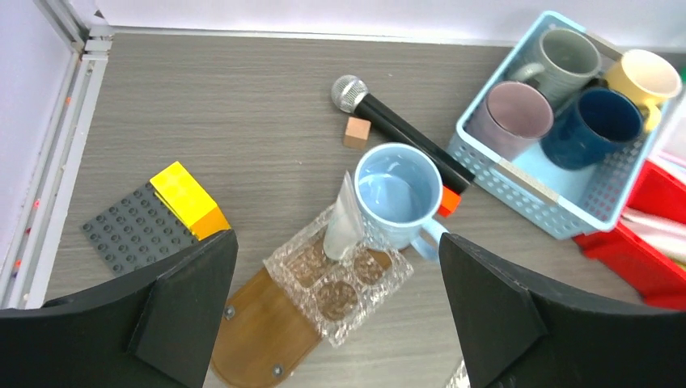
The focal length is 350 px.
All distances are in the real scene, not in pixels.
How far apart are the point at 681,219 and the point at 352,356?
0.456m

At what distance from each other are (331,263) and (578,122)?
14.57 inches

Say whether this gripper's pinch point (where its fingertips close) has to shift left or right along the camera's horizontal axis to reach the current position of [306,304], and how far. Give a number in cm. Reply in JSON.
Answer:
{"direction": "left", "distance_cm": 2.9}

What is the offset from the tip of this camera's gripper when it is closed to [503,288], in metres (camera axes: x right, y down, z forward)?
(0.045, 0.006, -0.059)

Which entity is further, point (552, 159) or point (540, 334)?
point (552, 159)

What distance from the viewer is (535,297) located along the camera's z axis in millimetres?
77

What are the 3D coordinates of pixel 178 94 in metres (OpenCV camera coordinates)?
(-0.236, -0.143, 0.498)

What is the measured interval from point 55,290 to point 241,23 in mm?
446

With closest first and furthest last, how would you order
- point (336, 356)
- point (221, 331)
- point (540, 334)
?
point (540, 334), point (221, 331), point (336, 356)

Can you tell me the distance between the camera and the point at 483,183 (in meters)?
0.473

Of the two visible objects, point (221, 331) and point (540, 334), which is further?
point (221, 331)

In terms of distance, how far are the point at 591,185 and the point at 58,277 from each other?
0.683m

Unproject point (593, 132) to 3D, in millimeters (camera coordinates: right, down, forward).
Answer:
(313, -78, 433)

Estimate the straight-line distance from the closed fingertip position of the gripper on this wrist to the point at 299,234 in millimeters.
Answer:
182

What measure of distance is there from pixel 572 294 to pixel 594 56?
0.555 m

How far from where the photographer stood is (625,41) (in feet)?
2.113

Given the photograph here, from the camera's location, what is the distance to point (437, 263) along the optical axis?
43.8cm

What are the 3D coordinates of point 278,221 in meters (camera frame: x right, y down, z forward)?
(-0.081, 0.034, 0.439)

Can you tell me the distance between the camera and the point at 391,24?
57.6cm

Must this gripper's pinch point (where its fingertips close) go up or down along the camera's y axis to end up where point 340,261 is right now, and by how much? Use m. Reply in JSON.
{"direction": "down", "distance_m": 0.042}

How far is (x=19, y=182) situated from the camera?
0.454 metres

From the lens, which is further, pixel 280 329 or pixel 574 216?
pixel 574 216

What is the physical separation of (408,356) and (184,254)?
0.348 meters

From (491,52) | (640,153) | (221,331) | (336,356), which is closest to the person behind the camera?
(221,331)

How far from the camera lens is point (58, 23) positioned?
1.693 feet

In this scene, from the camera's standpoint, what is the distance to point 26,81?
466mm

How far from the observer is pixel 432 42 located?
0.591 m
